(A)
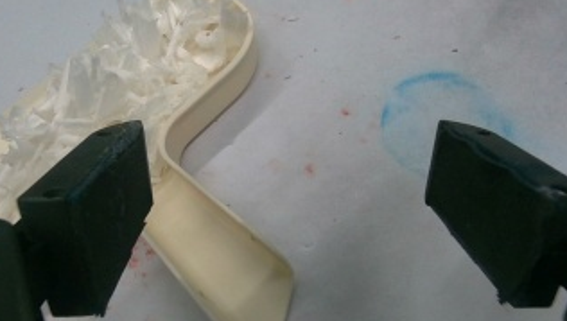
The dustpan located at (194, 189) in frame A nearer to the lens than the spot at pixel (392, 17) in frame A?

yes

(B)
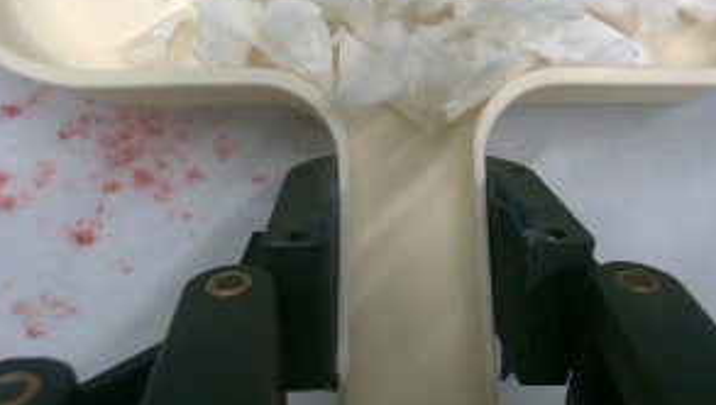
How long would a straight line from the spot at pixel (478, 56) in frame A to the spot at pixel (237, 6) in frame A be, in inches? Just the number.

4.1

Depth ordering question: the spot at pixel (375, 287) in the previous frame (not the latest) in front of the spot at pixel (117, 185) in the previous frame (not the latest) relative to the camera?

no

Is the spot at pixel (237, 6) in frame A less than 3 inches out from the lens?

no

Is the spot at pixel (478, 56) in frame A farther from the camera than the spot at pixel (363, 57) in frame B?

yes

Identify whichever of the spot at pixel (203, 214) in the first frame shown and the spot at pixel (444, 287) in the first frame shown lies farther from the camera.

spot at pixel (203, 214) in the first frame shown

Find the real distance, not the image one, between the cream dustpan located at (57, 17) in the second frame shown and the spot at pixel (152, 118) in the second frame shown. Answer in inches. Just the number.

1.0

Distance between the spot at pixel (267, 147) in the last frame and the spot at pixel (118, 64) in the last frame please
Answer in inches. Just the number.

1.3

